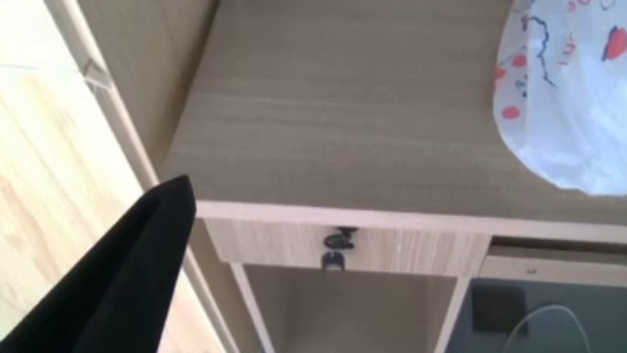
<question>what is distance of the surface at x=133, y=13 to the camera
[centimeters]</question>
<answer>53.6 centimeters</answer>
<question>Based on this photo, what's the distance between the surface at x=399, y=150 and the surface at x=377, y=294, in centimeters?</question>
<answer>60.5 centimeters</answer>
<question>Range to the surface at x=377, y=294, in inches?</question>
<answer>43.7 inches</answer>
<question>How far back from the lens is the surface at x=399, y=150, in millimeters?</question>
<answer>562 millimeters</answer>
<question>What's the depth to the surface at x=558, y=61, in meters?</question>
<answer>0.517 meters</answer>
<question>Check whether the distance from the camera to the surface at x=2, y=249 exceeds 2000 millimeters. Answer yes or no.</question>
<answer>no</answer>
